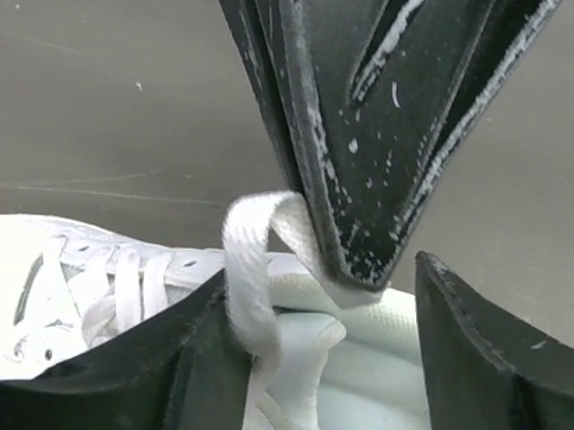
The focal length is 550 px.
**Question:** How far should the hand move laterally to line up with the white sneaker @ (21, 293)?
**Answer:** 11.6 centimeters left to line up with the white sneaker @ (21, 293).

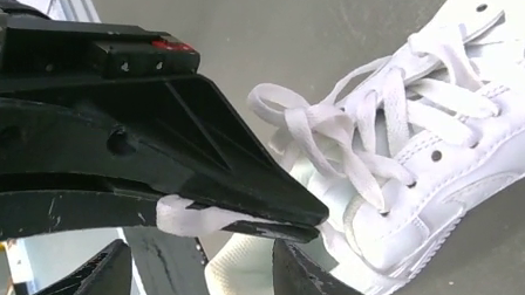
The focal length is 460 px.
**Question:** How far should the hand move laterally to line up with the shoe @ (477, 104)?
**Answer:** 9.6 centimeters right to line up with the shoe @ (477, 104).

